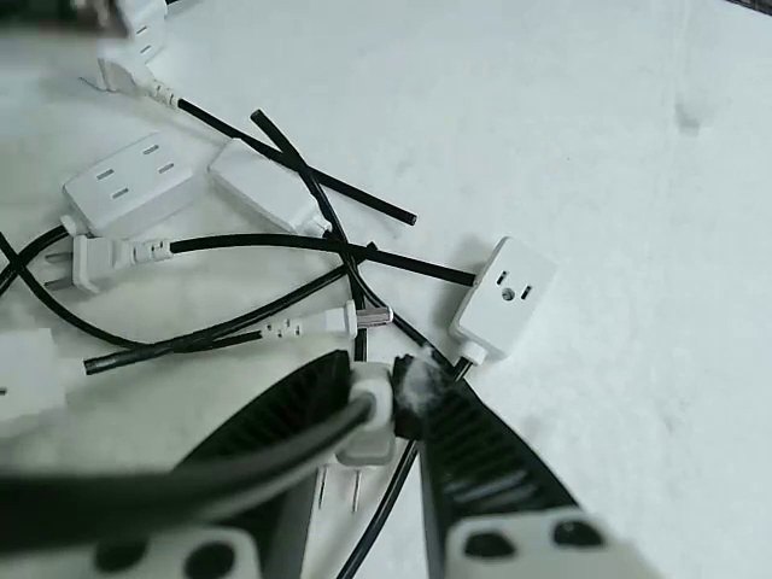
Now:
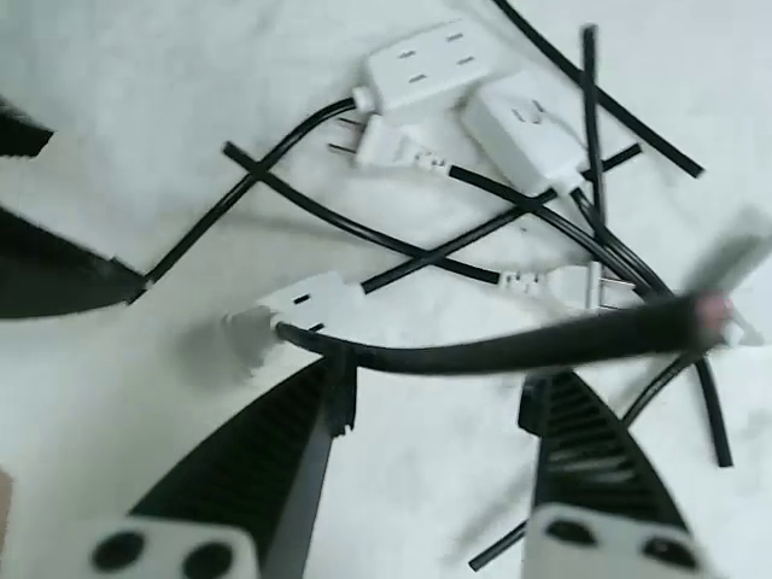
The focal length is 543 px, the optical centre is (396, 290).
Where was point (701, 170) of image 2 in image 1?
[414, 217]
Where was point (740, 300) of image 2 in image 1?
[471, 321]
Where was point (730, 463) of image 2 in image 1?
hidden
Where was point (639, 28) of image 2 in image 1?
[338, 111]
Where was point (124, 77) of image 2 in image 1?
out of view
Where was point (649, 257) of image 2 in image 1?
[394, 304]
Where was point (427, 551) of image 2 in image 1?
out of view
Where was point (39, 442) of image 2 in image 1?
out of view
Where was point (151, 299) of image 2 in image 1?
out of view
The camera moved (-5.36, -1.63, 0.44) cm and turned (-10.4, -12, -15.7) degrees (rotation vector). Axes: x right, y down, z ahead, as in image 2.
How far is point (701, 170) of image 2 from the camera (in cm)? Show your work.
Match in image 1: (414, 217)
Lens distortion: small
Without the rotation = (414, 217) rotated by (10.4, 12, 15.7) degrees = (568, 134)
Shift in x = 568 - 701 = -133 px
Pixels from centre = 568 - 396 = 172 px
Depth = (focal length * move right - pixels from centre * move ahead) / shift = (543 * (-5.36) - 172 * 0.44) / (-133) = (-2910.48 - 75.68) / (-133) = -2986.16 / (-133) = 22.5 cm
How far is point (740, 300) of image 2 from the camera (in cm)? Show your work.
Match in image 1: (471, 321)
Lens distortion: small
Without the rotation = (471, 321) rotated by (10.4, 12, 15.7) degrees = (593, 258)
Shift in x = 593 - 740 = -147 px
Pixels from centre = 593 - 396 = 197 px
Depth = (focal length * move right - pixels from centre * move ahead) / shift = (543 * (-5.36) - 197 * 0.44) / (-147) = (-2910.48 - 86.68) / (-147) = -2997.16 / (-147) = 20.4 cm
